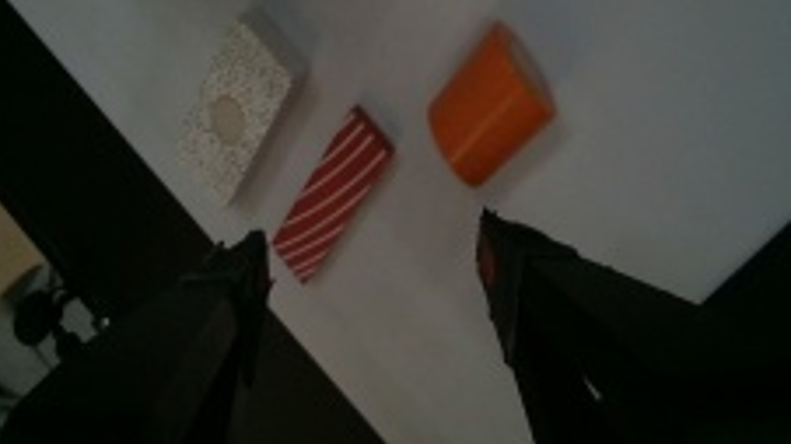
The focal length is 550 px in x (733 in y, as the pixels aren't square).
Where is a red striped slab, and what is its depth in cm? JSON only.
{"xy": [358, 152], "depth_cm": 27.1}
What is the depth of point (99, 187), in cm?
35.6
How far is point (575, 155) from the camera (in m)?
0.245
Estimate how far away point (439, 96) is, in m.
0.236
